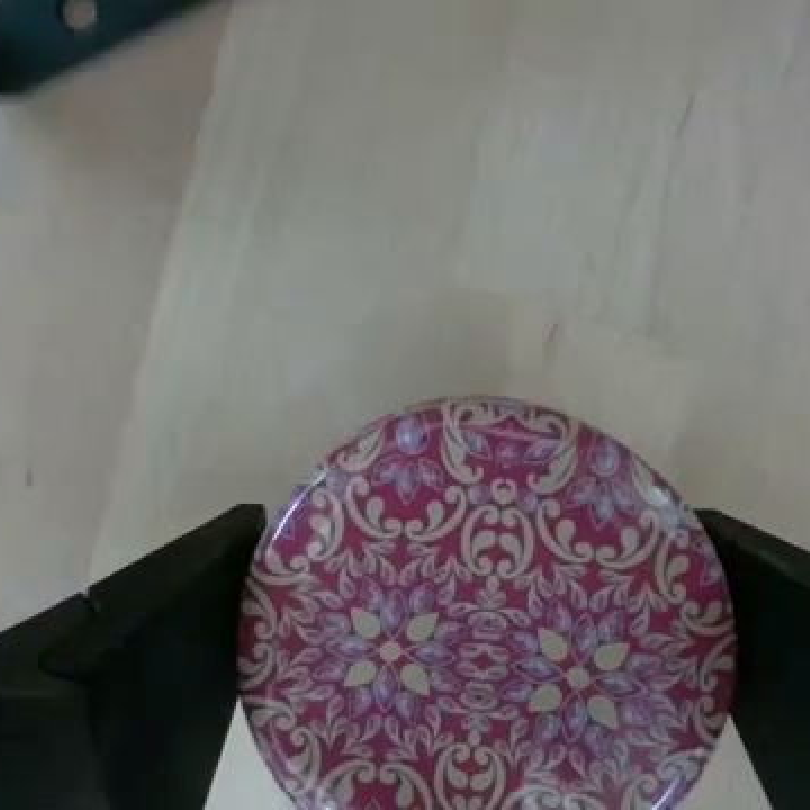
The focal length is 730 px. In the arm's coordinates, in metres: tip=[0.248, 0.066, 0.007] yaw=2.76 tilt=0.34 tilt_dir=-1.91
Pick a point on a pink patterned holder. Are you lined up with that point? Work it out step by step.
Pink patterned holder: at (482, 606)
Spot straight below the gripper: (472, 539)
Error right in the image ≈ -0.001 m
Error up in the image ≈ -0.004 m
Image right, in the arm's axes = (cos(yaw), sin(yaw)) = (cos(2.76), sin(2.76)) = (-0.928, 0.372)
Image up, in the arm's axes = (-sin(yaw), cos(yaw)) = (-0.372, -0.928)
Move = error right × image right + error up × image up = -0.001 × (-0.928, 0.372) + (-0.004) × (-0.372, -0.928) = (0.002, 0.003) m
Goal = tip + move = (0.248, 0.066) + (0.002, 0.003) = (0.250, 0.069) m
Distance to move = √(0.002² + 0.003²) = 0.004 m
Lined up (within 0.02 m)? 0.004 < 0.02, so yes
